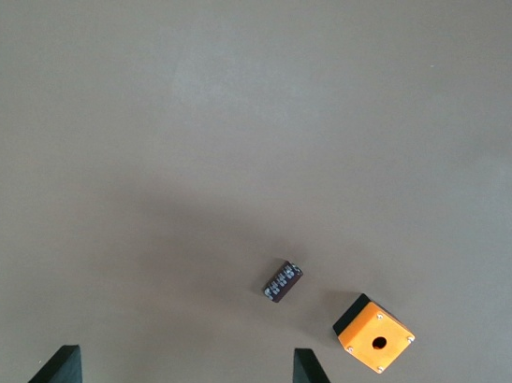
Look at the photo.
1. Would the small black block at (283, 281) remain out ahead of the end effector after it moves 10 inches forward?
Yes.
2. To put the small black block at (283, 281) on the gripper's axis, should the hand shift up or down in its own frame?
Down.
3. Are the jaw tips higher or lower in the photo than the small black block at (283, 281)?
Lower.
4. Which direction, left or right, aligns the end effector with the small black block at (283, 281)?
right
